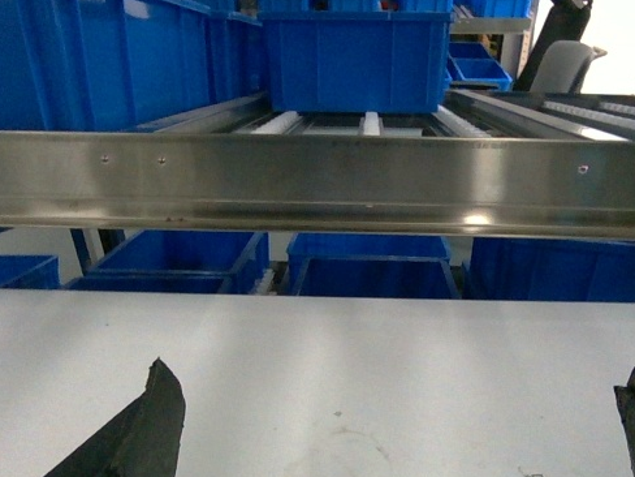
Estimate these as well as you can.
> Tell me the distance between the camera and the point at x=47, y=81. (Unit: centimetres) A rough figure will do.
That's 55 centimeters.
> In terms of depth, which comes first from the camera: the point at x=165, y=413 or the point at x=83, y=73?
the point at x=165, y=413
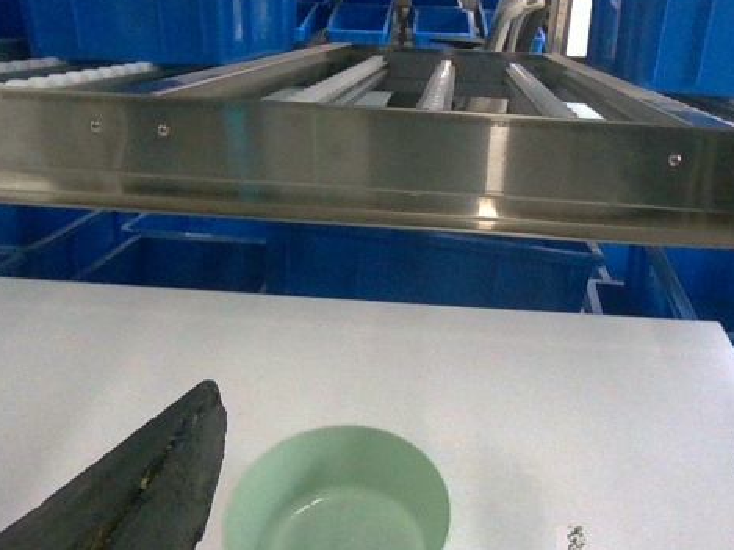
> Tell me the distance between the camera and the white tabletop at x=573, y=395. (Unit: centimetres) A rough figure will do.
That's 49 centimeters.
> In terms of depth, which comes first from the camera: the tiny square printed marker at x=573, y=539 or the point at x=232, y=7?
the tiny square printed marker at x=573, y=539
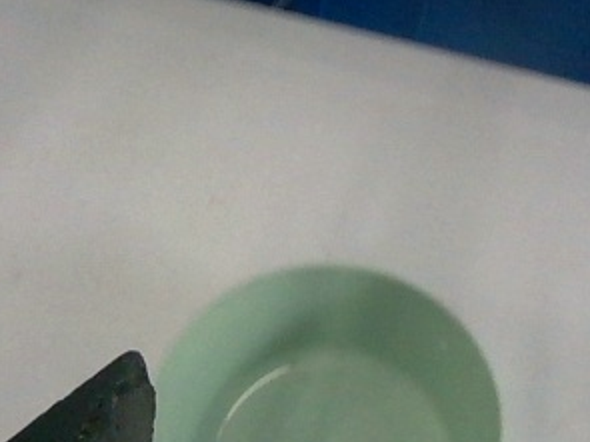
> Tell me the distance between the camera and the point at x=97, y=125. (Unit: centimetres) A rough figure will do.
That's 44 centimeters.
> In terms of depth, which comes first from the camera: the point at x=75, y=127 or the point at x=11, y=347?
the point at x=11, y=347
